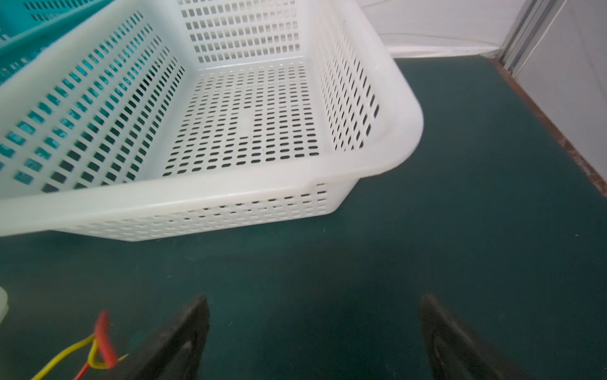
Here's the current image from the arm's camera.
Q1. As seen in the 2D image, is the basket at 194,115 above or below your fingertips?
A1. Above

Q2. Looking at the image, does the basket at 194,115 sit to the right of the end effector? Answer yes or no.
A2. No

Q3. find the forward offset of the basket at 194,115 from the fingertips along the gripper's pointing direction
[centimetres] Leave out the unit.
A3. 23.1

